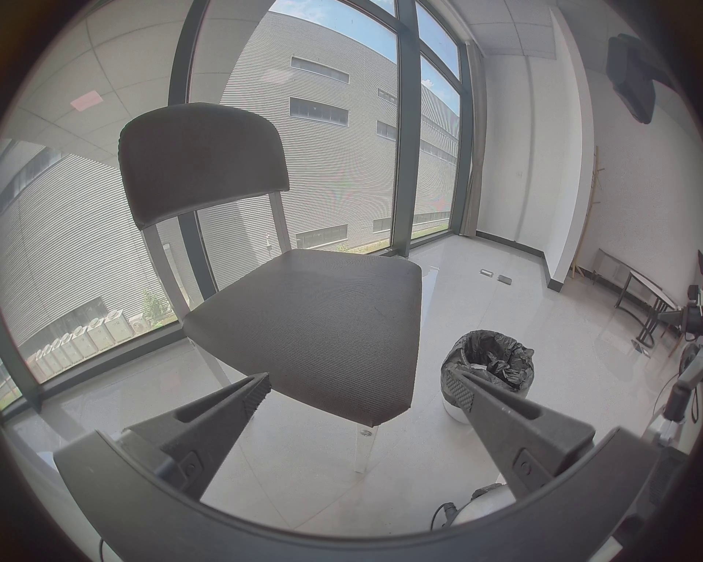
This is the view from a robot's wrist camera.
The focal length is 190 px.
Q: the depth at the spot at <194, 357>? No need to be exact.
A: 61 centimetres
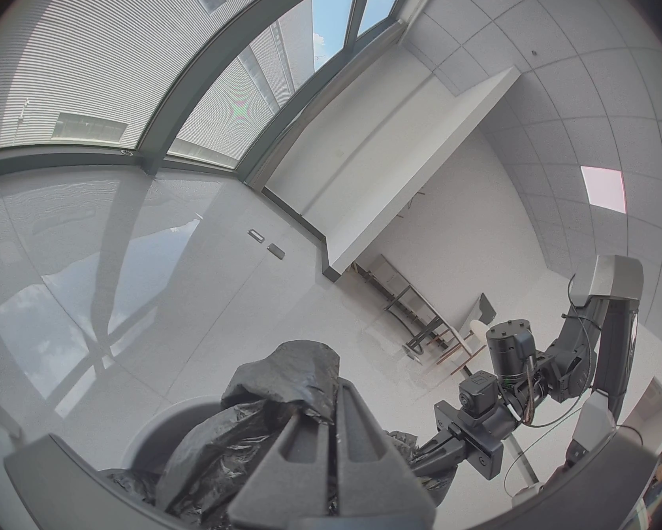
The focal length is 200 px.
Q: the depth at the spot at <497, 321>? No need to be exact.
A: 336 centimetres
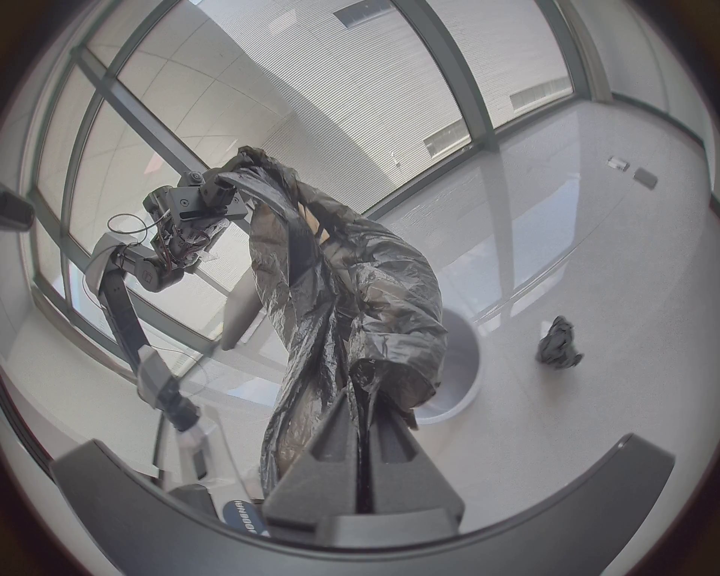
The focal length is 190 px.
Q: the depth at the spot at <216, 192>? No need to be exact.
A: 18 centimetres
